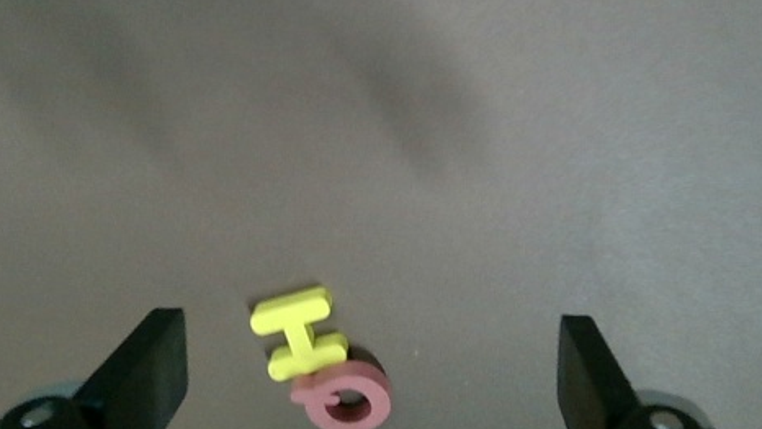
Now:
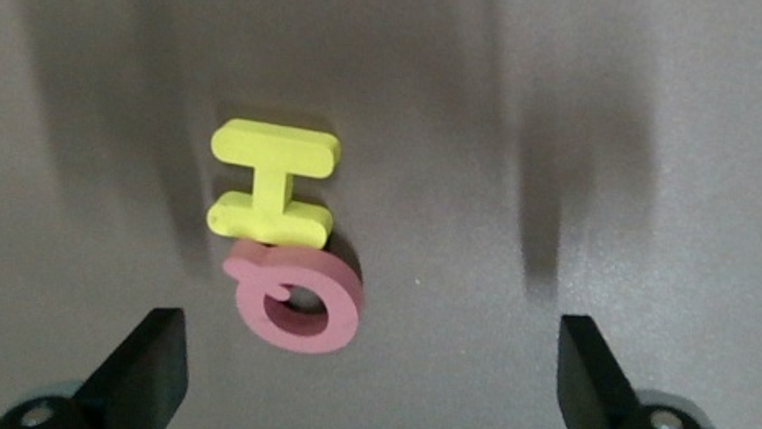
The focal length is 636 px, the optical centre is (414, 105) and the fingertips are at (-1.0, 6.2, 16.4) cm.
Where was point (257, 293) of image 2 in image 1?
[319, 407]
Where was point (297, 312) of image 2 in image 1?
[349, 407]
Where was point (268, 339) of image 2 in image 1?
out of view
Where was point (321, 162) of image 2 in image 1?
[321, 308]
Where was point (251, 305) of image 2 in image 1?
[319, 416]
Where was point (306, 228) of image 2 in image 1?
[331, 351]
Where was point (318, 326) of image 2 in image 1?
[366, 411]
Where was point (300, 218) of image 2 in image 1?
[324, 347]
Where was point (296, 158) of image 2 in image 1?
[305, 312]
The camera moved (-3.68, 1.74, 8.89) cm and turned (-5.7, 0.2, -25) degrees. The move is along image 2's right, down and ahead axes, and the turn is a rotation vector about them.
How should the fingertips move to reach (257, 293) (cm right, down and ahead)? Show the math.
Same point in image 1: (319, 407)
Lens distortion: small
With the camera's turn undone = (319, 407) rotated by (5.7, -0.2, 25) degrees = (219, 269)
Disparity in x = 219 − 257 = -38 px
Pixels from centre = 219 − 414 = -195 px
Depth = (focal length × move right − pixels from centre × move ahead) / disparity = (636 × (-3.68) − (-195) × 8.89) / (-38) = (-2340.48 − (-1733.55)) / (-38) = -606.93 / (-38) = 16.0 cm
Right of the camera = (x − centre x) × depth / focal length = (257 − 414) × 16.0 / 636 = -3.9 cm
Down from the camera = (y − centre y) × depth / focal length = (293 − 105) × 16.0 / 636 = 4.7 cm
Offset = (right, down, depth) − fingertips = (-3.9, 4.7, 16.0) − (-1.0, 6.2, 16.4) = (-2.9, -1.5, -0.4) cm
Is that point where the fingertips would close? maybe
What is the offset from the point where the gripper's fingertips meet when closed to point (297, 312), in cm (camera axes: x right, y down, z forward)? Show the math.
Same point in image 1: (349, 407)
Lens distortion: small
With the camera's turn undone = (349, 407) rotated by (5.7, -0.2, 25) degrees = (245, 281)
Disparity in x = 245 − 297 = -52 px
Pixels from centre = 245 − 414 = -169 px
Depth = (focal length × move right − pixels from centre × move ahead) / disparity = (636 × (-3.68) − (-169) × 8.89) / (-52) = (-2340.48 − (-1502.41)) / (-52) = -838.07 / (-52) = 16.1 cm
Right of the camera = (x − centre x) × depth / focal length = (297 − 414) × 16.1 / 636 = -3.0 cm
Down from the camera = (y − centre y) × depth / focal length = (312 − 105) × 16.1 / 636 = 5.2 cm
Offset = (right, down, depth) − fingertips = (-3.0, 5.2, 16.1) − (-1.0, 6.2, 16.4) = (-2.0, -1.0, -0.3) cm
Is that point where the fingertips would close? yes
